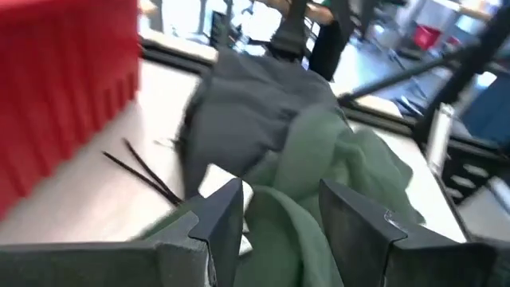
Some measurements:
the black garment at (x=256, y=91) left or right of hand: Left.
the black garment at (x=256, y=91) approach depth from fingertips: 25.9 cm.
